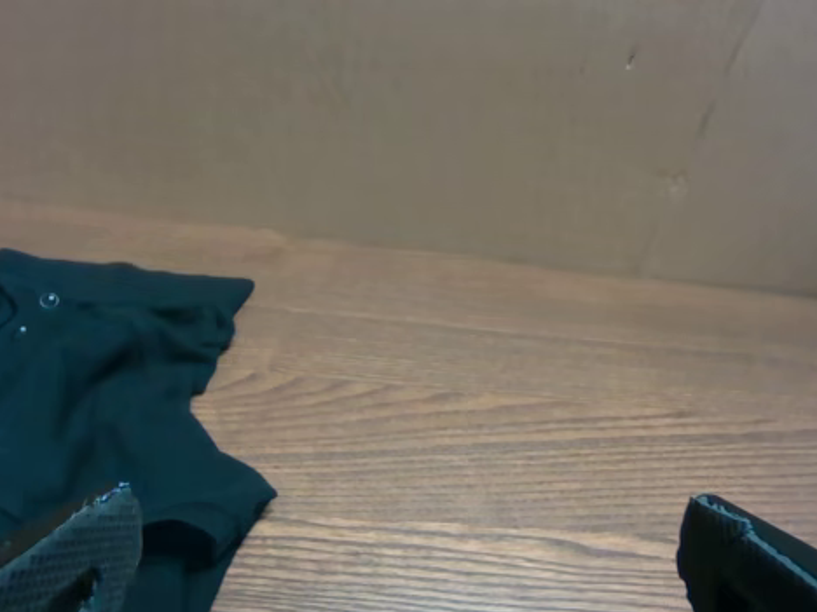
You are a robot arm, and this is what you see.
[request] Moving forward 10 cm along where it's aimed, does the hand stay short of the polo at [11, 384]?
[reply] Yes
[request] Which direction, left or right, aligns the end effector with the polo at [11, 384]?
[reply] Left
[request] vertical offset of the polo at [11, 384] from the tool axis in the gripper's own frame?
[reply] Down: 10.3 cm
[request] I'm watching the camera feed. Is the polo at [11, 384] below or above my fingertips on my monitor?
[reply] Above
